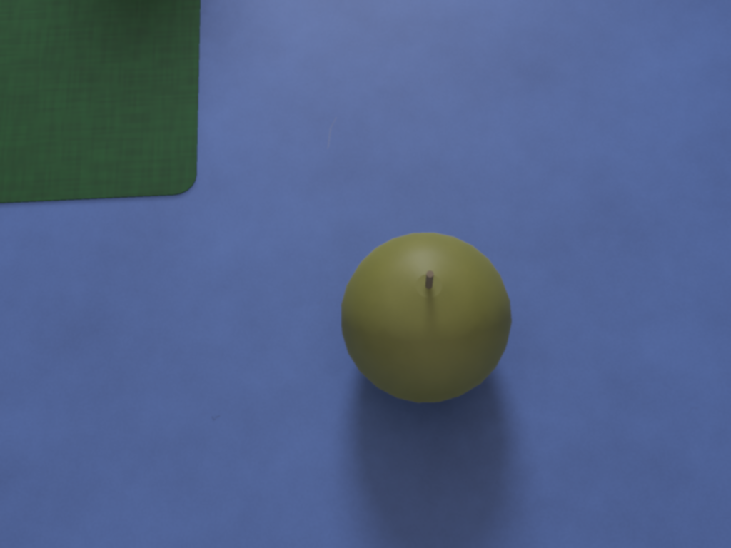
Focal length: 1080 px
The distance from the camera to the surface at (426, 81) exceeds that to the surface at (476, 347) by 0.103 m.
The estimated depth of the surface at (674, 252) from the camera is 0.442 m.
Measured from the camera, the surface at (83, 530) is 0.398 m away.
As far as I can tell, the surface at (455, 387) is 0.383 m from the camera.
The camera sees the surface at (45, 511) at a depth of 0.401 m.
In this image, the depth of the surface at (442, 281) is roughly 0.374 m.
